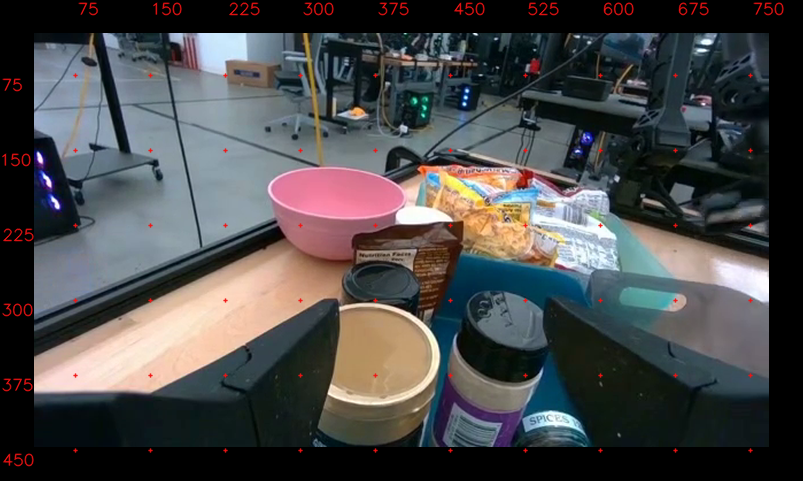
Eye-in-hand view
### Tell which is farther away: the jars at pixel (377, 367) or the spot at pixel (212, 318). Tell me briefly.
I think the spot at pixel (212, 318).

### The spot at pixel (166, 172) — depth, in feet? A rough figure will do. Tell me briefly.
Somewhere near 9 ft.

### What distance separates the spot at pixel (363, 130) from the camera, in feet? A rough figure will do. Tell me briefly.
Looks like 16 ft.

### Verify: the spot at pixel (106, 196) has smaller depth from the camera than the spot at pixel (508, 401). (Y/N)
N

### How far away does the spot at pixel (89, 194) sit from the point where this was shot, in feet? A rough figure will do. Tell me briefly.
Maybe 8 ft.

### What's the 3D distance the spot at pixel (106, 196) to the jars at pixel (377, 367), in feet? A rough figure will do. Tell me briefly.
Somewhere around 10 ft.

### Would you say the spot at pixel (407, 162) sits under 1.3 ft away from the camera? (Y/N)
N

